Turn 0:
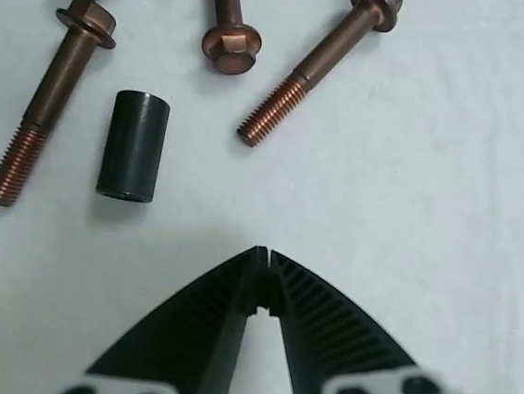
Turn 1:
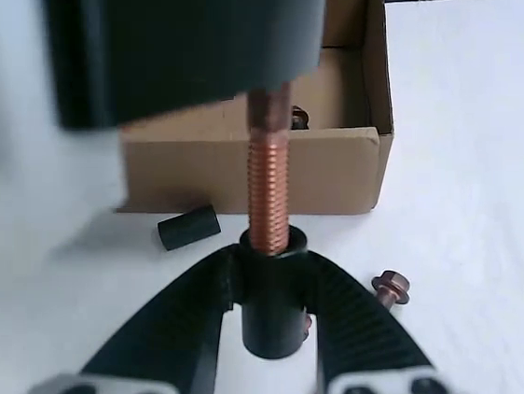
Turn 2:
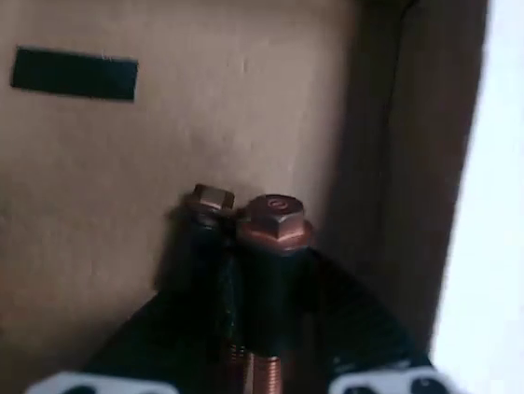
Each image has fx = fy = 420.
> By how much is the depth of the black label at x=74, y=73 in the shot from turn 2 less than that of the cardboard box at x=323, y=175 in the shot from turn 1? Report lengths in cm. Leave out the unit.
5.5
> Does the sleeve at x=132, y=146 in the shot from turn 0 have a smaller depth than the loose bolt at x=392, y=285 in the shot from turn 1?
yep
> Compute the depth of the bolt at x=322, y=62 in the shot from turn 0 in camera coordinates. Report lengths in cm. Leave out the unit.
14.2
